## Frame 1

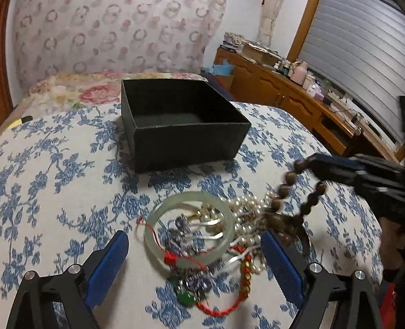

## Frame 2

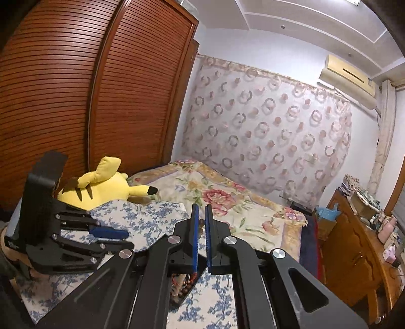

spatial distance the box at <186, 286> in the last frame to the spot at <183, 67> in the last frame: 143.8 cm
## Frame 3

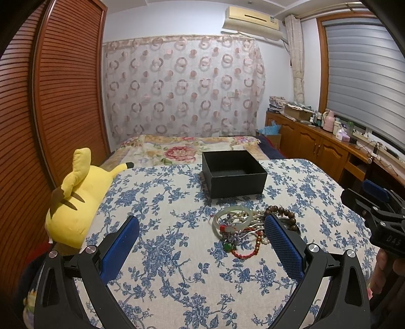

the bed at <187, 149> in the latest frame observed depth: 130.6 cm
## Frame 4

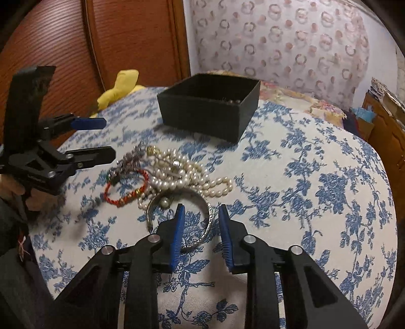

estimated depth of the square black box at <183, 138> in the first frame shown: 16.7 cm
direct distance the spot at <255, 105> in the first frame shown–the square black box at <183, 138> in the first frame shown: 30.1 cm
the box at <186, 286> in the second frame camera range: 27.3 cm
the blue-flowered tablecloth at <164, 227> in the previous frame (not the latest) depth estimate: 26.3 cm
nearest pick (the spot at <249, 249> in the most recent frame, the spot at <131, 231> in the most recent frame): the spot at <249, 249> in the most recent frame
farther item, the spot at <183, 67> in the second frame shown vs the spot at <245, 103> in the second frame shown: the spot at <245, 103> in the second frame shown
